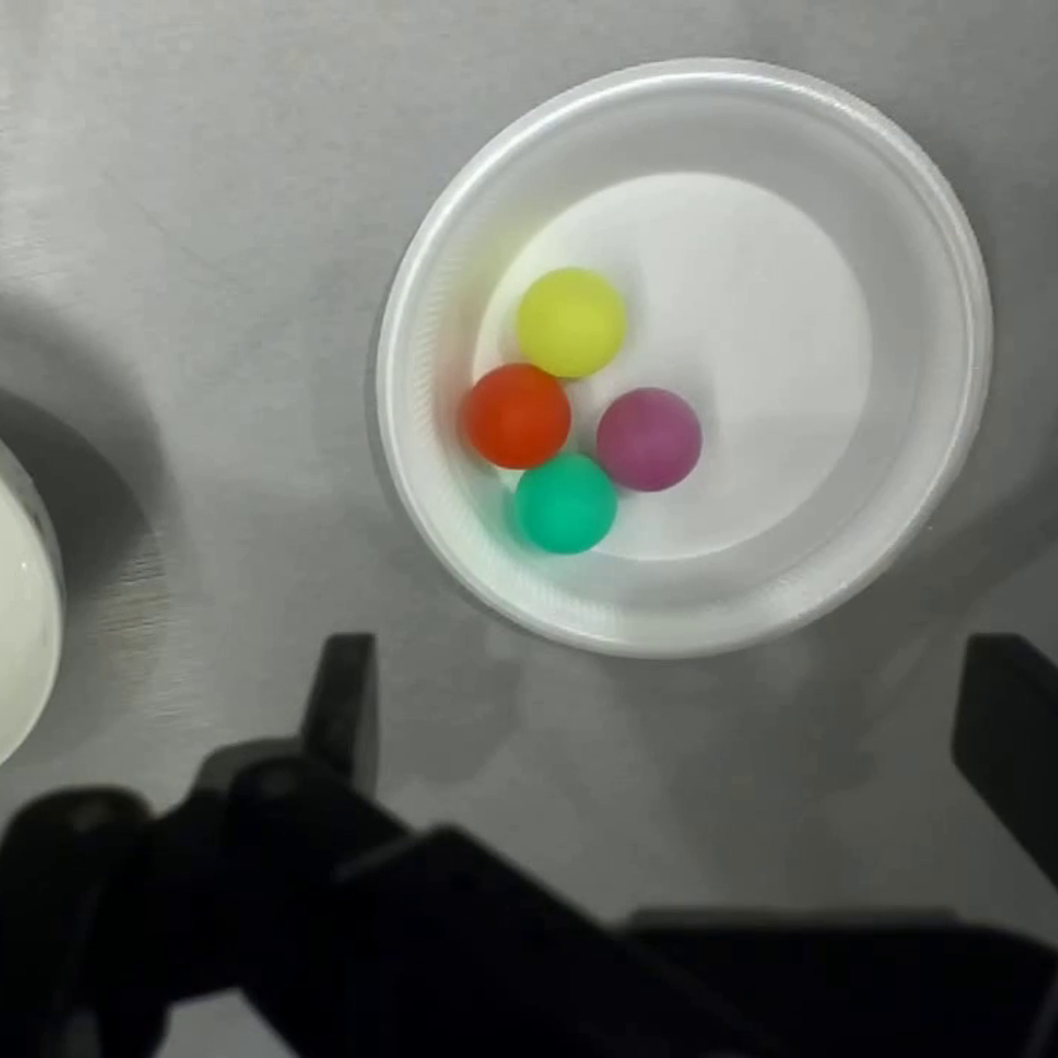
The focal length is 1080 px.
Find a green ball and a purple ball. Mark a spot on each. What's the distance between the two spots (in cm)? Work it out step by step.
Green ball: pixel (563, 504), depth ~ 39.3 cm
Purple ball: pixel (651, 441), depth ~ 38.6 cm
Difference in the image plane ~ 3.8 cm
Depth difference = 39.3 - 38.6 = 0.7 cm
Straight-line distance = sqrt(difference in the image plane**2 + depth difference**2) = sqrt(3.8**2 + 0.7**2) = 3.9 cm
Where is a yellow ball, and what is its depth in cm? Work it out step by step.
Position in the image: (569, 322)
Edge pixels: (515, 324), (626, 324)
Size in pixels = 626 - 515 = 111 px
Physical size ~ 4.0 cm
Distance from the camera = focal length * physical size / size in pixels = 1080 * 4.0 / 111 = 38.9 cm
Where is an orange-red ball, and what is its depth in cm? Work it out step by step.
Position in the image: (516, 416)
Edge pixels: (479, 455), (555, 379)
Size in pixels = sqrt((555 - 479)**2 + (455 - 379)**2) = 107 px
Physical size ~ 3.9 cm
Distance from the camera = focal length * physical size / size in pixels = 1080 * 3.9 / 107 = 39.4 cm
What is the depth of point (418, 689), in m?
0.470
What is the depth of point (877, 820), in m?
0.499
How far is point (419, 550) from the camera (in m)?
0.445
